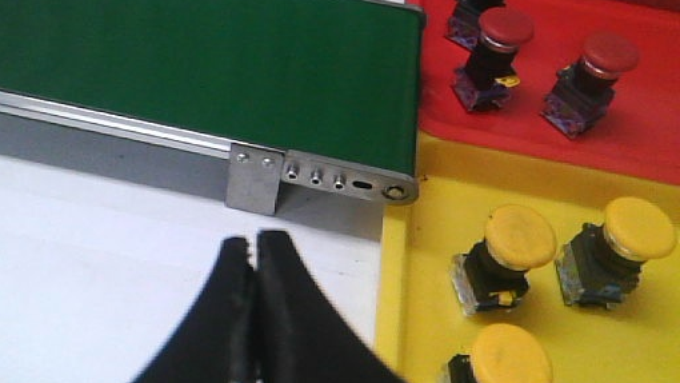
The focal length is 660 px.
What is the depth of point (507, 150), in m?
0.45
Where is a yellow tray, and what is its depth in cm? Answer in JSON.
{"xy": [616, 358], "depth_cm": 39.2}
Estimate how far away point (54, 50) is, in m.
0.43
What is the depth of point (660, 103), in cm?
52.4
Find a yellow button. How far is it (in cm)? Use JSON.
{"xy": [512, 368], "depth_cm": 30.7}
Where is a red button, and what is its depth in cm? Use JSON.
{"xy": [510, 27], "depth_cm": 46.1}
